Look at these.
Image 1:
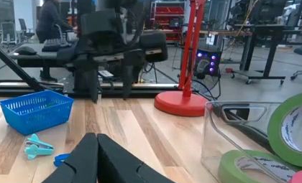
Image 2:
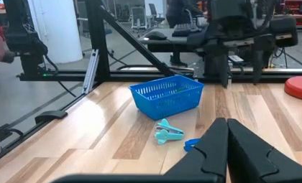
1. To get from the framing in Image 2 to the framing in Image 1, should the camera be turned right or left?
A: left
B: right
B
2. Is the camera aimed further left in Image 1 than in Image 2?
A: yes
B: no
B
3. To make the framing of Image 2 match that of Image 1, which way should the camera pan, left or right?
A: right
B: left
A
